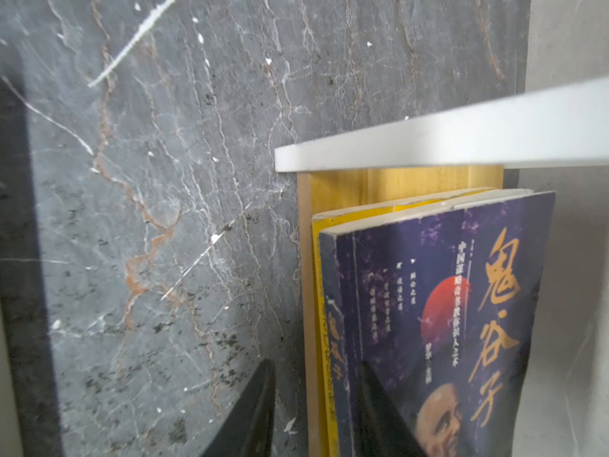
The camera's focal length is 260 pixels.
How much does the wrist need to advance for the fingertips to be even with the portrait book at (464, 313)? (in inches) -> Roughly 1.4 in.
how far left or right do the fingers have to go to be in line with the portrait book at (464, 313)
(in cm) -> 7.1 cm to the right.
